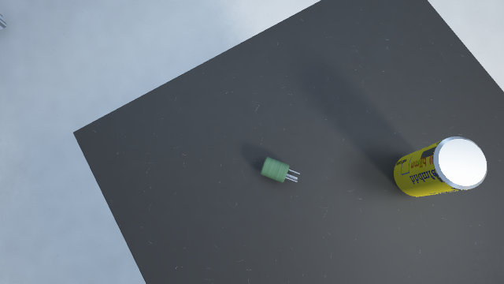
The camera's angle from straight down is 14°.
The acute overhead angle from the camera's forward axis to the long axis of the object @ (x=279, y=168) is 70°.
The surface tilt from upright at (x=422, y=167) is 0°.
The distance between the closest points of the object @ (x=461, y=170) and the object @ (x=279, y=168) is 15 centimeters.
